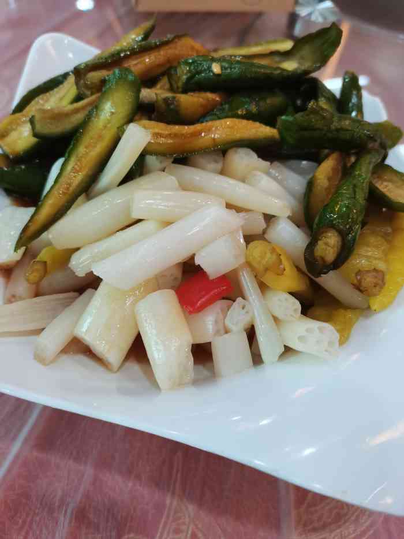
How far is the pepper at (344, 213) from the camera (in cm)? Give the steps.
Opposite edges: (361, 152), (320, 276)
True size ~ 7.7 cm
Size in pixels = sqrt((361 - 320)**2 + (276 - 152)**2) = 131 px
Focal length ~ 400 px
Depth = focal length * true size / size in pixels = 400 * 7.7 / 131 = 23.5 cm
